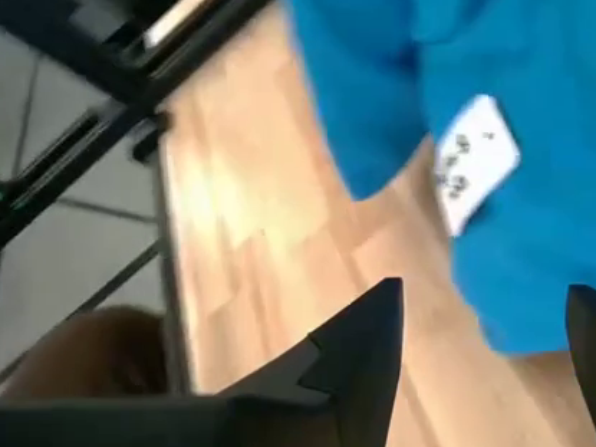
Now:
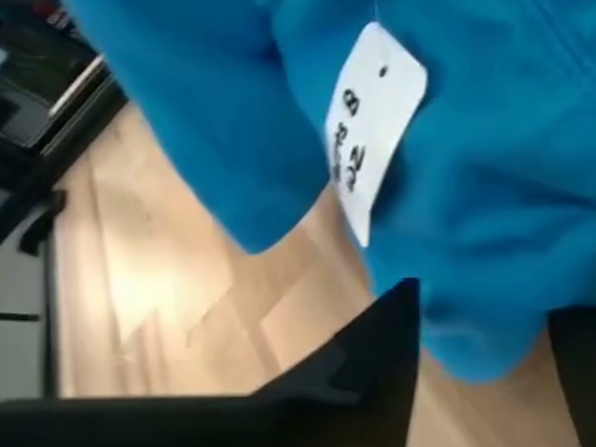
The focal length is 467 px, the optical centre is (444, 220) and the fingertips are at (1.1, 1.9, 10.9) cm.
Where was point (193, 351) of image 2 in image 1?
[295, 264]
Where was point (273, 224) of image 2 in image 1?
[374, 181]
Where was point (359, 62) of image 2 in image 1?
[474, 119]
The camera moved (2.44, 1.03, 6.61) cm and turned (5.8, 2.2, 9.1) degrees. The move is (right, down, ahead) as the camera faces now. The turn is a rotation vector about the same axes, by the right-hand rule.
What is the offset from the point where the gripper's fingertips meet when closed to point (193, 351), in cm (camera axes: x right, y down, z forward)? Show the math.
Same point in image 1: (295, 264)
Lens distortion: small
Without the rotation = (295, 264) rotated by (-5.8, -2.2, -9.1) degrees = (285, 338)
Shift in x = 285 − 193 = 92 px
Pixels from centre = 285 − 444 = -159 px
Depth = (focal length × move right − pixels from centre × move ahead) / shift = (467 × 2.44 − (-159) × 6.61) / 92 = (1139.48 − (-1050.99)) / 92 = 2190.47 / 92 = 23.8 cm
Right of the camera ≈ -13.0 cm
Down from the camera ≈ 6.7 cm
Offset = (right, down, depth) − fingertips = (-13.0, 6.7, 23.8) − (1.1, 1.9, 10.9) = (-14.1, 4.8, 12.9) cm
Is that point where the fingertips would close? no
